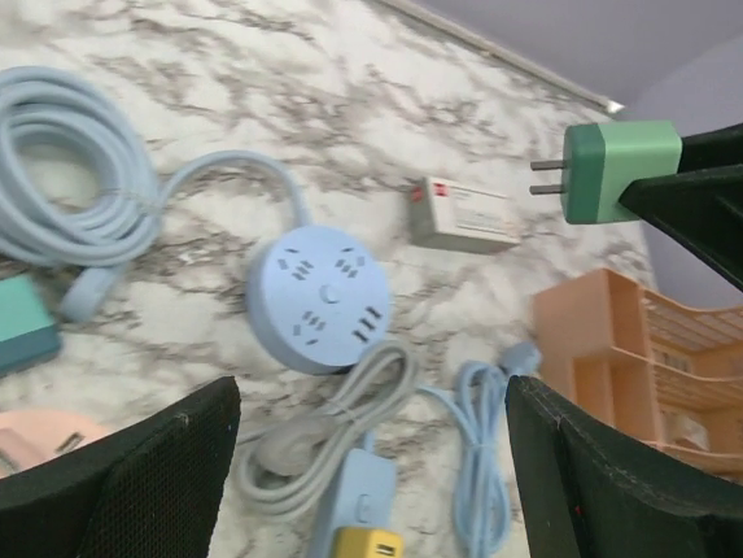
Input: Suppose someone rolled the round blue socket hub directly at the teal charger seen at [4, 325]. Would it head toward the left or right of the photo?
Output: left
Input: Suppose something hits the teal charger on the side next to the round blue socket hub. Does the teal charger move left or right in the image?
Output: left
